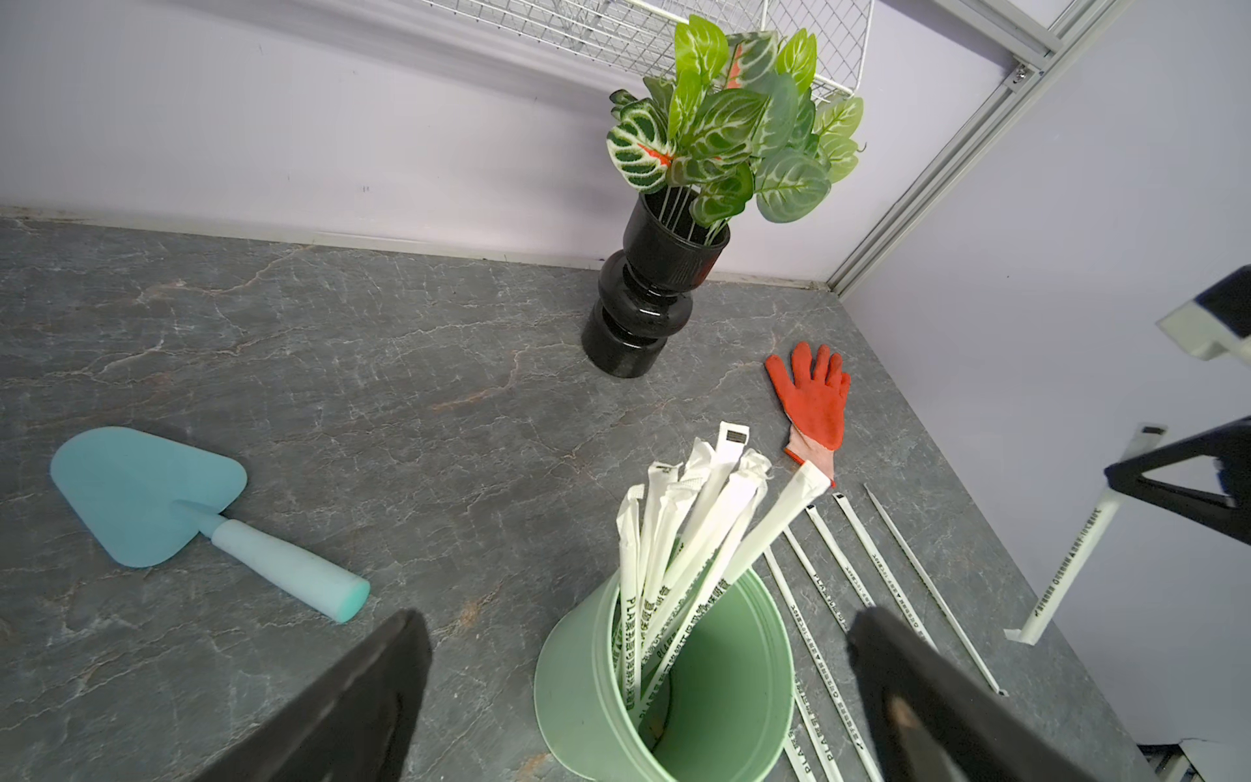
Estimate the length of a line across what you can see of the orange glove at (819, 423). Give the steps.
Actual size ≈ 20.0 cm
Opposite edges: (800, 342), (833, 478)
Size in pixels = √((833 - 800)² + (478 - 342)²) = 140 px
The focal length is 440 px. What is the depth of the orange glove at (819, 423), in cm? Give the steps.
Depth = focal length · actual size / size in pixels = 440 · 20.0 / 140 = 62.9 cm
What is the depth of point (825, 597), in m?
0.444
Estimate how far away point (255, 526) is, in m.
0.304
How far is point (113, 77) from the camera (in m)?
0.336
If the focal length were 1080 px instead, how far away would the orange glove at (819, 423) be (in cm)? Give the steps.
Depth = focal length · actual size / size in pixels = 1080 · 20.0 / 140 = 154.3 cm
